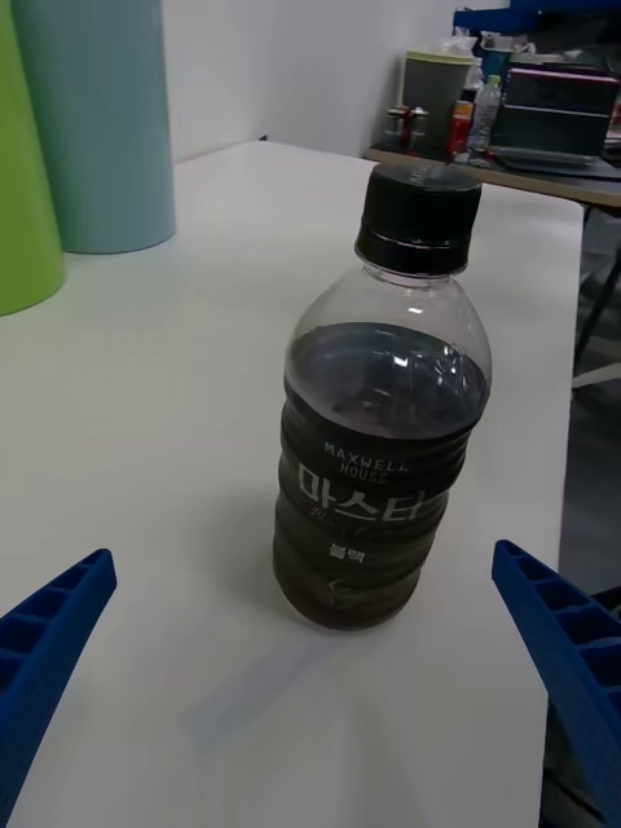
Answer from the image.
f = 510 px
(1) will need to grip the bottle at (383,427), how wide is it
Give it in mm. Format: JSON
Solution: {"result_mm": 64}
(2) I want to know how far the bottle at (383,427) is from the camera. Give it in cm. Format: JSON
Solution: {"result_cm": 14.9}
